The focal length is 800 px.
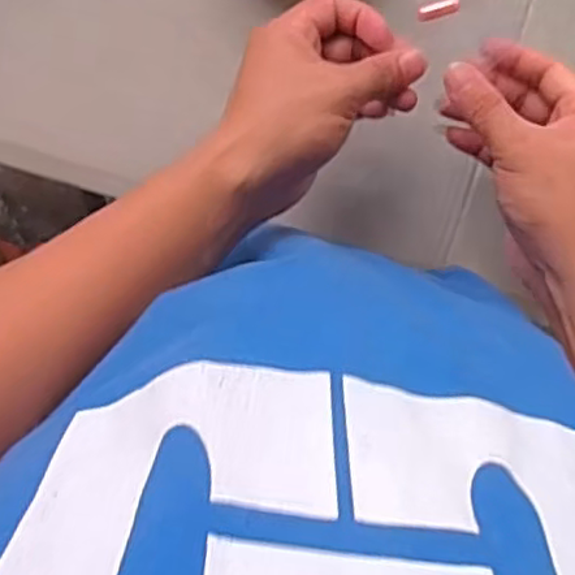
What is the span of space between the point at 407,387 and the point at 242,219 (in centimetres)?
13.9

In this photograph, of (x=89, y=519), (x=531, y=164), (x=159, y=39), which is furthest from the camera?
(x=159, y=39)

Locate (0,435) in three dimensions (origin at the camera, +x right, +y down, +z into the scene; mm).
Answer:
(-109, 54, 321)

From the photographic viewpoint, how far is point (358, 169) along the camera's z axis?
0.52 meters

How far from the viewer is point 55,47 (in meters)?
0.51

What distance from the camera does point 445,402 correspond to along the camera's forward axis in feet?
0.91

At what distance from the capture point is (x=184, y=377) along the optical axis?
27.0 centimetres

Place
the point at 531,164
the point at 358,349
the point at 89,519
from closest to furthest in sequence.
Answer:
the point at 89,519
the point at 358,349
the point at 531,164

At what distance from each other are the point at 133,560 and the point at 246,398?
0.208 ft

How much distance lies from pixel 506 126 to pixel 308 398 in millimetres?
194

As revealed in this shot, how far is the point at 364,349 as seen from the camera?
0.30 meters

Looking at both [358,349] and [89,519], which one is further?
[358,349]

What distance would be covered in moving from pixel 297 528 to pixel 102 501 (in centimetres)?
5.4

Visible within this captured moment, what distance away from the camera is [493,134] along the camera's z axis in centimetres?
38.8

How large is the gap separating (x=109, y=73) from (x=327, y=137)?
19.6 centimetres

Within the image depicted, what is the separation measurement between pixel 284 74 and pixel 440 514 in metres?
0.23

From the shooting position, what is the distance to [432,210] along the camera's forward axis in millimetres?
519

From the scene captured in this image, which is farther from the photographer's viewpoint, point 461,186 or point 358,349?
point 461,186

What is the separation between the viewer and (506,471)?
0.837ft

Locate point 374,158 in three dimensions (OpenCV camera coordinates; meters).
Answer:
(0.056, -0.084, 0.513)

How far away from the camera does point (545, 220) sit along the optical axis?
381 millimetres

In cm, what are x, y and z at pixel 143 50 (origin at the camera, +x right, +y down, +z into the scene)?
(-9.4, -15.5, 50.8)
